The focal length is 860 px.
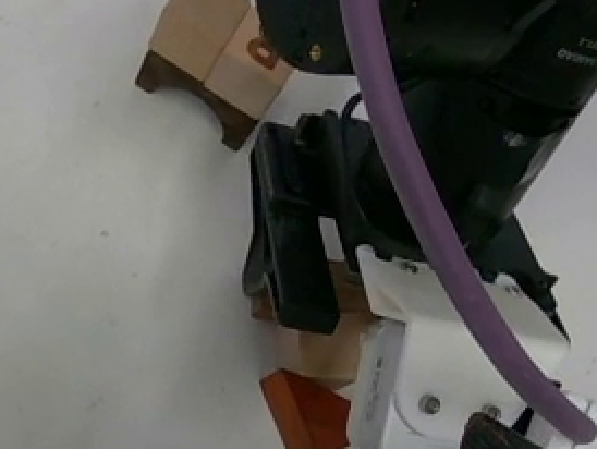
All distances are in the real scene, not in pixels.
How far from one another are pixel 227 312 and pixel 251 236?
1.54 inches

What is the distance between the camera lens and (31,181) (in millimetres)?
376

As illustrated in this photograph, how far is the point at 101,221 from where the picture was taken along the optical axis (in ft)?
1.25

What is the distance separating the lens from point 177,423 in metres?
0.36

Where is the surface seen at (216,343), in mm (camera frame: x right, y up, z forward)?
(-37, -54, 382)

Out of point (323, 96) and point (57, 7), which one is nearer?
point (57, 7)

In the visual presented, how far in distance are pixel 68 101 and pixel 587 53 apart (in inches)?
9.41

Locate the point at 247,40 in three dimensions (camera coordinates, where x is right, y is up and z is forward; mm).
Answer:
(-23, 78, 377)

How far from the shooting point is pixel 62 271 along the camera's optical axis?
0.37 metres

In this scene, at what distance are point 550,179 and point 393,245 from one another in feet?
0.81

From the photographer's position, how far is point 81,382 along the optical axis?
0.35 m

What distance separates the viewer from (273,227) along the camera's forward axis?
1.002ft

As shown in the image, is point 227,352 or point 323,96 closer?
point 227,352

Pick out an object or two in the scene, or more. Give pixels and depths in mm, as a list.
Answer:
- wedge (308, 417): 356 mm

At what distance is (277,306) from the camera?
0.924ft

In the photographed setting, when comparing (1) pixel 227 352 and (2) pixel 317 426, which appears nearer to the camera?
(2) pixel 317 426

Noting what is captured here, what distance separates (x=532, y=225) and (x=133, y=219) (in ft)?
0.74

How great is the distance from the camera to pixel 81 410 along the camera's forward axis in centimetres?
34.7
